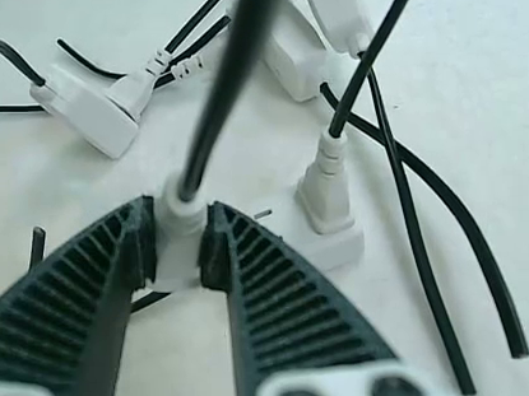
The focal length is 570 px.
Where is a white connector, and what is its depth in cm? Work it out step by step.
Position in the image: (181, 222)
Endpoints: (157, 233), (201, 235)
Apparent span = √((201 − 157)² + (235 − 233)²) = 44 px
Actual span ≈ 1.0 cm
Depth = focal length × actual span ÷ apparent span = 570 × 1.0 ÷ 44 = 13.0 cm
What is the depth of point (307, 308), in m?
0.097
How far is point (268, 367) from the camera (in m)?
0.086
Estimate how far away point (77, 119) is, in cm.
25.9
